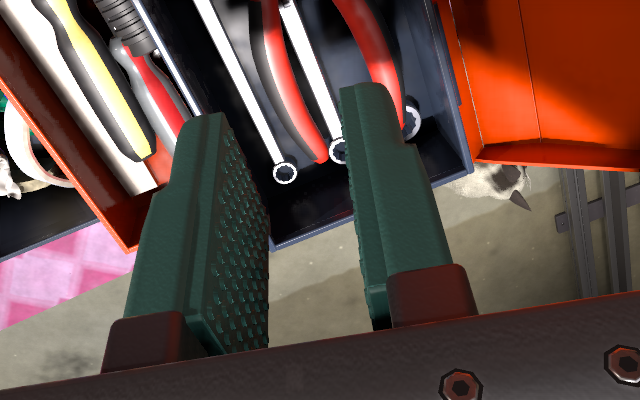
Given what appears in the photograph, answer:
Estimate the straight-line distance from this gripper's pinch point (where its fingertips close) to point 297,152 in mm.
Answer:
139

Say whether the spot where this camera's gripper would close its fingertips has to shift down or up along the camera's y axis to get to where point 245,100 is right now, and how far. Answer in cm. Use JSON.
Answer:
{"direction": "up", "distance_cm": 3.5}

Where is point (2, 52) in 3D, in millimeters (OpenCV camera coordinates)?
(-142, -66, 247)

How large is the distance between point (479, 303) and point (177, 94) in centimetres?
142.0

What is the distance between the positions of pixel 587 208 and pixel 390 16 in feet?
4.288

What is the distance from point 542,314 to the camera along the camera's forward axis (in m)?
0.065

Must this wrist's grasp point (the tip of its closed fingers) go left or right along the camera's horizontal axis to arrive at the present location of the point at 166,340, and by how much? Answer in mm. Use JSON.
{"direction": "left", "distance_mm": 17}

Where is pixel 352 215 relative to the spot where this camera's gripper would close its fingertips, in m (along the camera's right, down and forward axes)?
(0.019, 0.016, 0.110)

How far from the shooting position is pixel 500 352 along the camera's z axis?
0.205 feet

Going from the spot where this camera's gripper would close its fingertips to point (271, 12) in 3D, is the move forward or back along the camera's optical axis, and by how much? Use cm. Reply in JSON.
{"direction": "forward", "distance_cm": 7.9}

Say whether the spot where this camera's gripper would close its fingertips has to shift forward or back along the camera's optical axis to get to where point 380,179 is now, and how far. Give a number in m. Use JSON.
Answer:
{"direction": "back", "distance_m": 0.037}

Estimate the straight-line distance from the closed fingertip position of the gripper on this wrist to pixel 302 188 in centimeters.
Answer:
14.5

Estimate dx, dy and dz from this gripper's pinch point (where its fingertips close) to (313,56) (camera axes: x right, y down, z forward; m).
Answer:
(0.002, -0.052, 0.105)

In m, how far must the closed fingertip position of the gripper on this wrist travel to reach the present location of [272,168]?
0.137

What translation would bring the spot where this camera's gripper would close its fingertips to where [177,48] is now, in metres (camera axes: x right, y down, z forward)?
(-0.051, -0.050, 0.083)

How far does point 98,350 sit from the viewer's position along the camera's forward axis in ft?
4.727

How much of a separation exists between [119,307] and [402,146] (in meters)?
1.406

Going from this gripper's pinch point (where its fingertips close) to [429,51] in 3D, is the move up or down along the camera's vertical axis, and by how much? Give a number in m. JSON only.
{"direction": "up", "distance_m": 0.051}

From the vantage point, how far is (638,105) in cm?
20.2

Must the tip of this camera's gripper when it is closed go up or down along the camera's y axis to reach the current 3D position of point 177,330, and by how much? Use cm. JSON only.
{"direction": "down", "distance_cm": 2.8}
